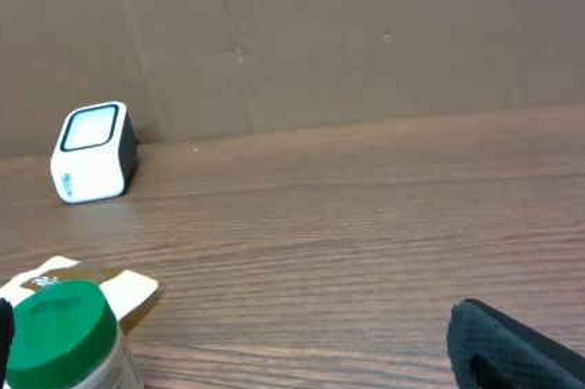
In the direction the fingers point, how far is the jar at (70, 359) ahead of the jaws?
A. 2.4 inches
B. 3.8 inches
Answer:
B
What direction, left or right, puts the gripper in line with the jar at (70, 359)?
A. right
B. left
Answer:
B
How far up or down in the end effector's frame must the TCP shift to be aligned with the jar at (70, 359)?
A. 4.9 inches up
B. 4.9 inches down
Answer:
B
